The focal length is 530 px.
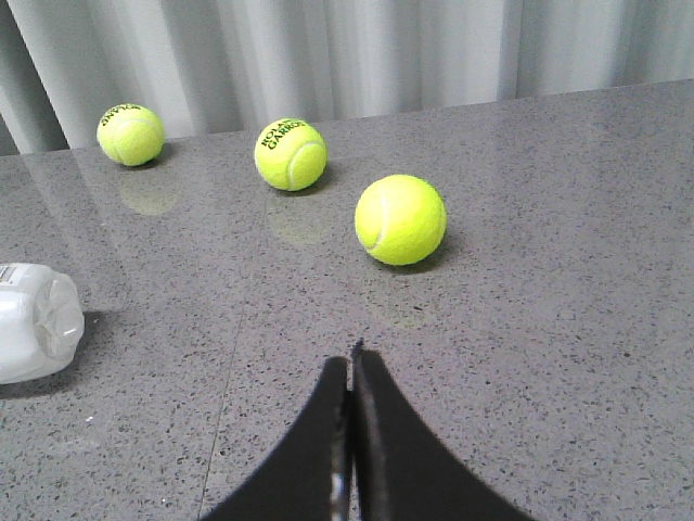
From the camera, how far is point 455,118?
2.024 feet

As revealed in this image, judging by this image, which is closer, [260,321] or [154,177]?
[260,321]

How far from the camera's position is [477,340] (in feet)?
1.091

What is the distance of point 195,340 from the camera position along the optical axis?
0.360 meters

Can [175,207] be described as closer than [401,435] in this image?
No

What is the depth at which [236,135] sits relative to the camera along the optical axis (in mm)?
646

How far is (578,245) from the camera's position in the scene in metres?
0.399

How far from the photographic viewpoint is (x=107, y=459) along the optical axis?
0.292m

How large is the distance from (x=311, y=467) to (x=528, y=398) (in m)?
0.251

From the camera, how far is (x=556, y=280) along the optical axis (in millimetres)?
370

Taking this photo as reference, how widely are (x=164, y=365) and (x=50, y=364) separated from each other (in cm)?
6.8

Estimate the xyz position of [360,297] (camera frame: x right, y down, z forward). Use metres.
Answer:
(0.012, 0.035, 0.377)

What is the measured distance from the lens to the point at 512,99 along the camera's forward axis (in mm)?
676

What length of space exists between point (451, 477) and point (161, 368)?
307 millimetres

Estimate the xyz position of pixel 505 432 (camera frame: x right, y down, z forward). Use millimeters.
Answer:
(84, 96, 279)

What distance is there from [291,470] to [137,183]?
545 mm

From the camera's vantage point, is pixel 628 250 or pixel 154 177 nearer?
pixel 628 250

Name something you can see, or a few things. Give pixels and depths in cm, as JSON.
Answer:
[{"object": "plain yellow-green ball", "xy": [400, 220], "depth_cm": 36.7}, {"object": "tennis can", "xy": [33, 323], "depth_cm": 32.0}]
